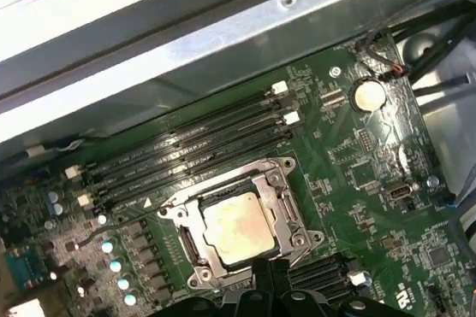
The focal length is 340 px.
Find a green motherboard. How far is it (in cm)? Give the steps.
Location: (329, 120)
Opposite edges: (66, 306), (442, 178)
Size in the image = √((442 − 66)² + (306 − 178)²) = 397 px
Actual size ≈ 28.4 cm
Depth = focal length × actual size / size in the image = 340 × 28.4 / 397 = 24.3 cm
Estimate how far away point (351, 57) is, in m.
0.23
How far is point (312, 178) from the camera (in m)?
0.23
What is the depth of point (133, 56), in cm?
8.4
